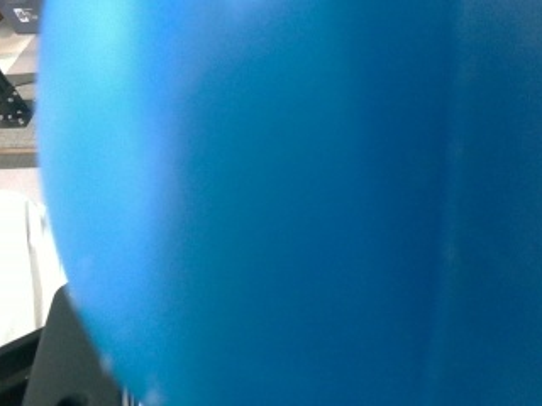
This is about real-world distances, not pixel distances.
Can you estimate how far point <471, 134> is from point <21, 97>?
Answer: 1.78 m
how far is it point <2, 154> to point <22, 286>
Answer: 1.20 m
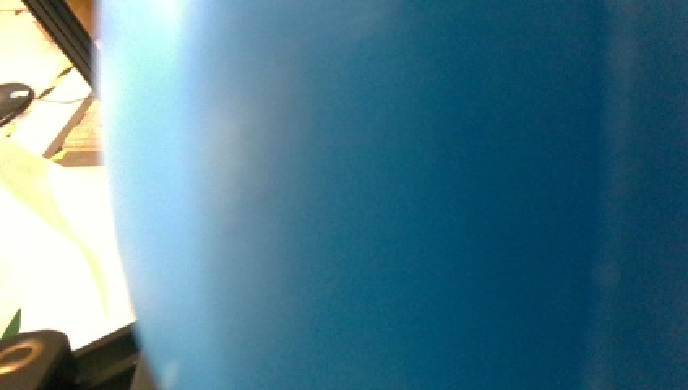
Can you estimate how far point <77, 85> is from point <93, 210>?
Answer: 1.77 m
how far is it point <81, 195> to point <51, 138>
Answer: 1.42 m
